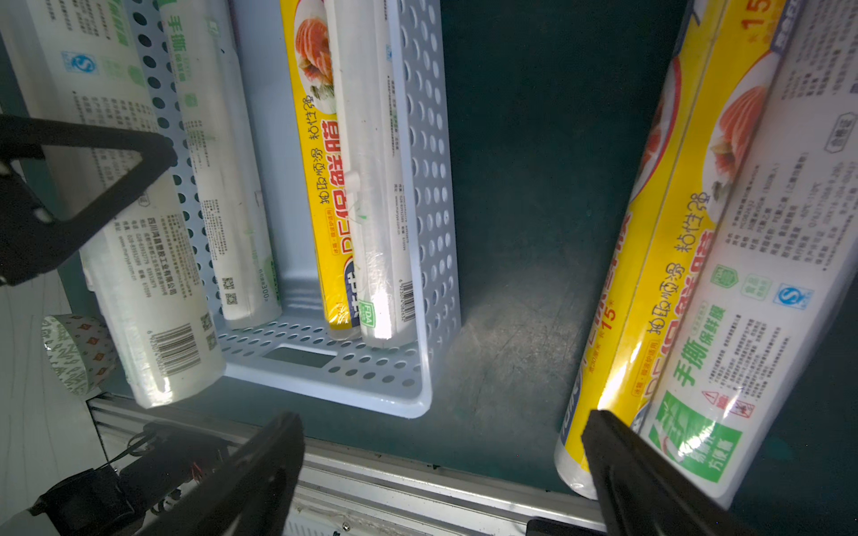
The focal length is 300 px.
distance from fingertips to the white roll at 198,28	0.320 metres
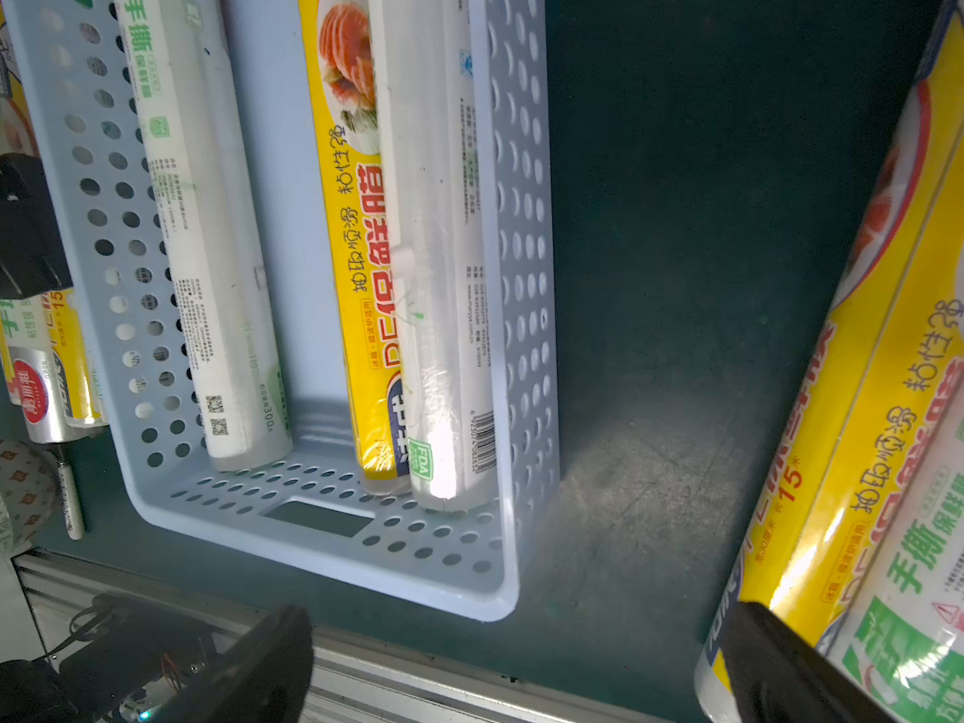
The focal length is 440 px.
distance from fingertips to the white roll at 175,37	0.306 metres
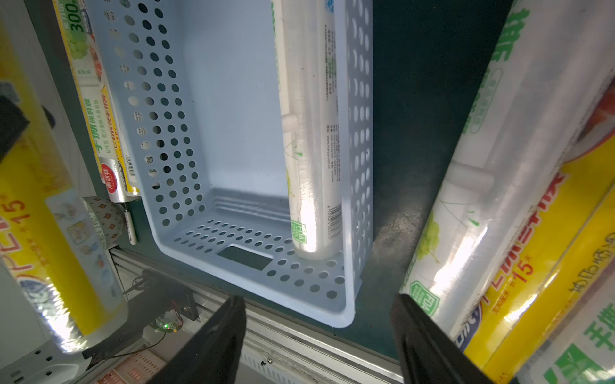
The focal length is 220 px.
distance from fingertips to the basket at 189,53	0.304 metres
